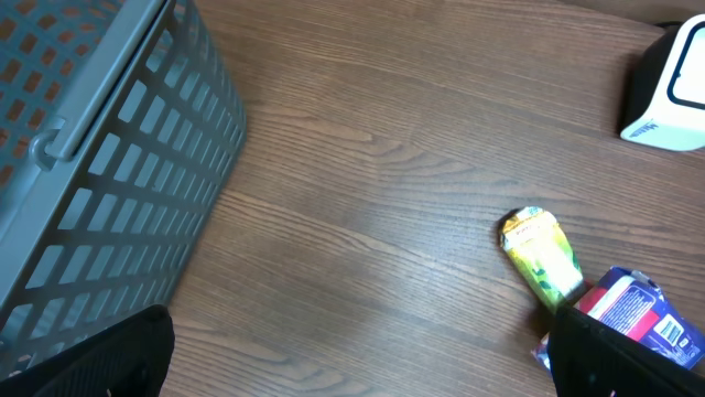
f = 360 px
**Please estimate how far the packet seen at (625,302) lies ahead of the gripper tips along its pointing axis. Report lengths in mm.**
183 millimeters.

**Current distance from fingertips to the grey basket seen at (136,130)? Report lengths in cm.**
21.2 centimeters.

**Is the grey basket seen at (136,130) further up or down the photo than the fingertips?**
Up.

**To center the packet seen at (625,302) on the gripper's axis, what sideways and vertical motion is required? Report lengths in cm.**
25.2 centimeters to the right, 15.8 centimeters down.

